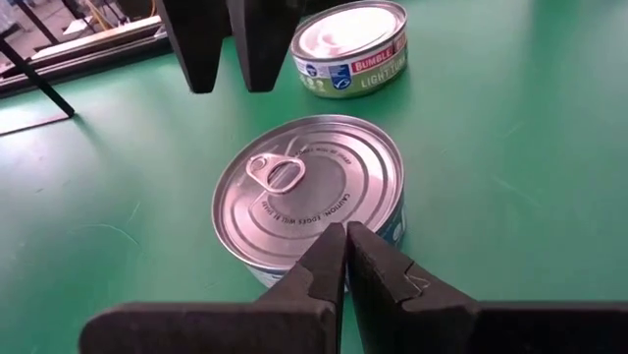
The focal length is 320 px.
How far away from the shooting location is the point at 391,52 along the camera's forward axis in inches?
8.19

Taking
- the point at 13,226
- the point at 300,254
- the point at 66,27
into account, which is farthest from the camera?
the point at 66,27

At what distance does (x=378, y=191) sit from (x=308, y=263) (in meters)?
0.057

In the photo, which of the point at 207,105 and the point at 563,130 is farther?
the point at 207,105

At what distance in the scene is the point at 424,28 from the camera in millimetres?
262

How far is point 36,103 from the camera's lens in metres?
0.380

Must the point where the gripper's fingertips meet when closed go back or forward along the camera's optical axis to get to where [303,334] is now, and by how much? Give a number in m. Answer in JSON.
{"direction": "back", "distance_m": 0.074}

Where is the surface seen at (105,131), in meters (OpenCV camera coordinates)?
(-0.193, -0.044, 0.287)

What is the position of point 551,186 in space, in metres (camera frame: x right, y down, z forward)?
(0.106, 0.003, 0.141)

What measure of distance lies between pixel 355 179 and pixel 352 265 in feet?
0.156

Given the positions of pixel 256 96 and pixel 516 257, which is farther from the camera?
pixel 256 96

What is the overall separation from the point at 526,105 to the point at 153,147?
0.257 m

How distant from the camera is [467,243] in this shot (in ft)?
0.441

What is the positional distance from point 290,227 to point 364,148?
4.7cm

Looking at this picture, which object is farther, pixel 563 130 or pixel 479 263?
pixel 563 130

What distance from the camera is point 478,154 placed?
164 millimetres

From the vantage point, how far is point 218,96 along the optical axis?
0.274 metres

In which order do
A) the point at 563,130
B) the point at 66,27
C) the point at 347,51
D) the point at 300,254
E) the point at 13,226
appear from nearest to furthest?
1. the point at 300,254
2. the point at 563,130
3. the point at 347,51
4. the point at 13,226
5. the point at 66,27

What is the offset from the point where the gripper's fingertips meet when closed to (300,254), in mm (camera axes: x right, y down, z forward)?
(-16, 8, 5)

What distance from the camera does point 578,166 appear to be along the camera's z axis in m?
0.144

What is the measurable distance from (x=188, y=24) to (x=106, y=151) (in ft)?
0.530

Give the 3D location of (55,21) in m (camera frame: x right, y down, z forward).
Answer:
(-2.801, -1.698, 3.372)

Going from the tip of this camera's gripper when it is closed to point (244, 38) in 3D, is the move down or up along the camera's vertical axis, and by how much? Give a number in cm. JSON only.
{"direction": "up", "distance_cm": 7.0}

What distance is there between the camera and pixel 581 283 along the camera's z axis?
0.114m

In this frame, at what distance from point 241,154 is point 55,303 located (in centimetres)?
13.2

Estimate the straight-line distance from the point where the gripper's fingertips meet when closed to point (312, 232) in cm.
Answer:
1.5

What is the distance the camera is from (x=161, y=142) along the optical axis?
0.824ft
